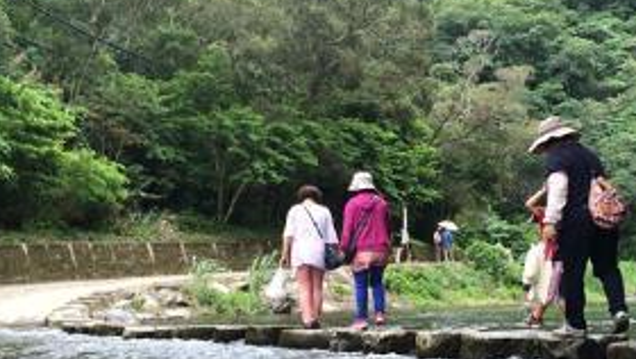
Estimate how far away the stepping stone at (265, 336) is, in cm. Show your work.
Edges: (244, 335), (280, 335)
True size ~ 36.8 cm
Size in pixels = 280 - 244 = 36 px
Focal length ~ 910 px
Depth = focal length * true size / size in pixels = 910 * 36.8 / 36 = 930.2 cm
